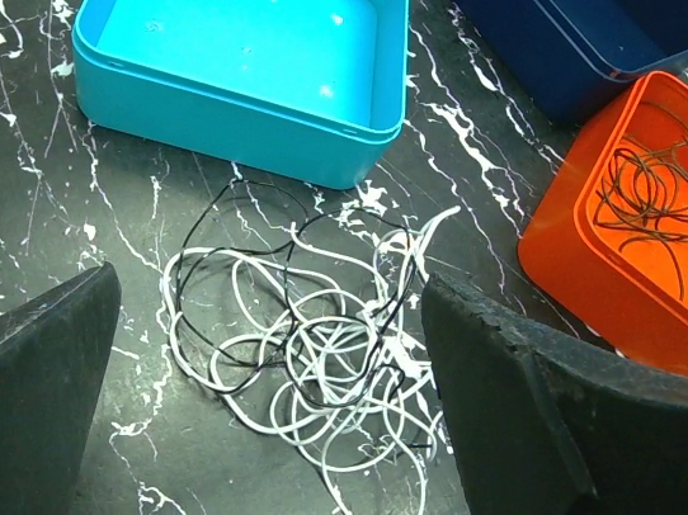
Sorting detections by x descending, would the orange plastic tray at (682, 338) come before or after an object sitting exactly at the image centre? before
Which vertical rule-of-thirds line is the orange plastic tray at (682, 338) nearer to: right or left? right
